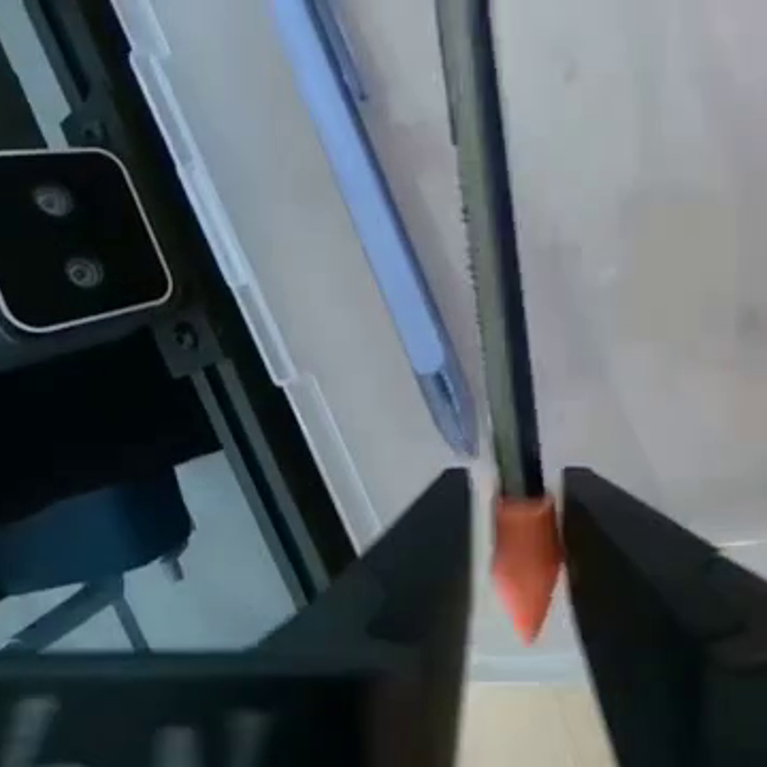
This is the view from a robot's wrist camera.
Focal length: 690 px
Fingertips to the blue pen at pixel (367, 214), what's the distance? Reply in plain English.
The blue pen at pixel (367, 214) sits 3 inches from the gripper's fingertips.
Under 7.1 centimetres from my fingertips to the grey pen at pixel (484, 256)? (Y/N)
Y
